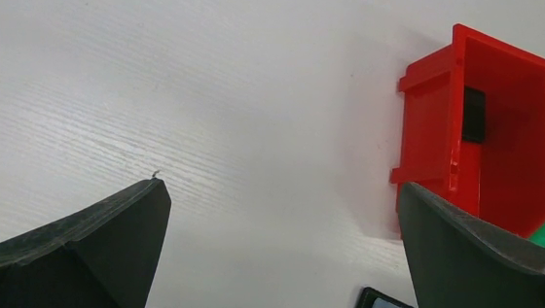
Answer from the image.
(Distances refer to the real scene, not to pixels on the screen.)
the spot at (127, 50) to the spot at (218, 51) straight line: 7.0 centimetres
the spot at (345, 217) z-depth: 36.3 centimetres
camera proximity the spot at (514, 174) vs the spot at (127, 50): the spot at (127, 50)
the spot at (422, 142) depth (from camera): 36.2 centimetres
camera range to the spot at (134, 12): 32.4 centimetres
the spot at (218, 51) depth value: 34.4 centimetres
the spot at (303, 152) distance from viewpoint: 35.8 centimetres
